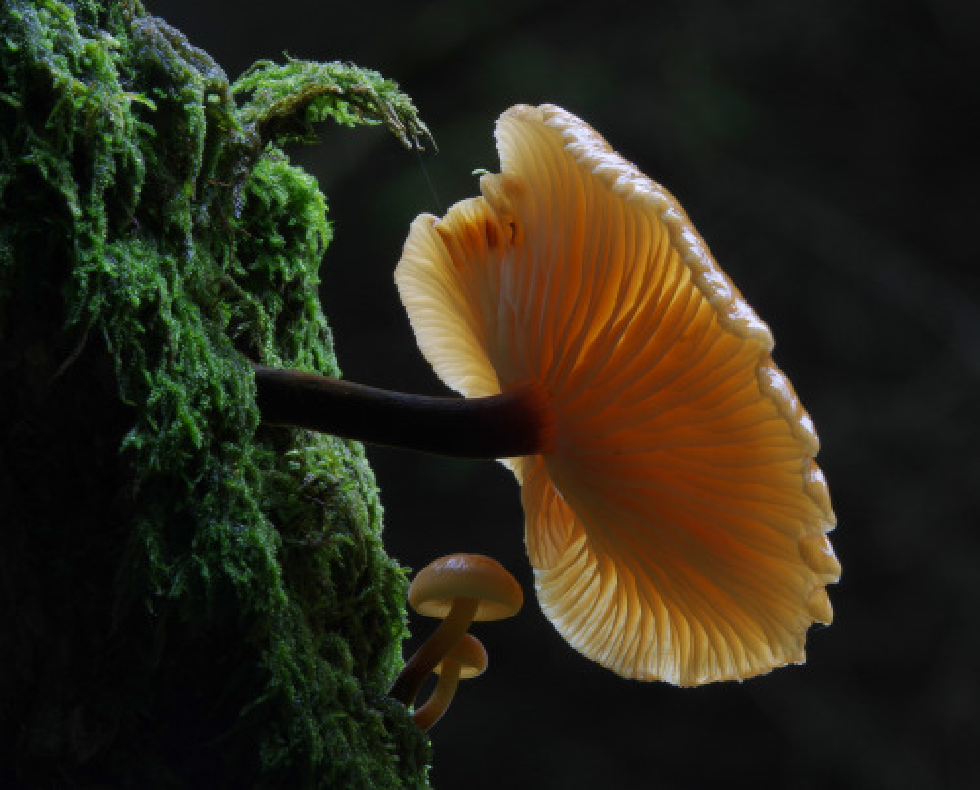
closest between the small mushroom seen at [455, 608] and the surface at [146, 469] - the surface at [146, 469]
line length the small mushroom seen at [455, 608] to the mushroom seen at [618, 408] - 2.5 cm
camera range to the mushroom seen at [618, 408] - 13.5 cm
closer to camera (the surface at [626, 424] vs the surface at [61, 289]) - the surface at [61, 289]
the surface at [445, 430] distance from lens - 13.2 cm
true distance the surface at [61, 289] to the surface at [626, 424] - 5.0 cm
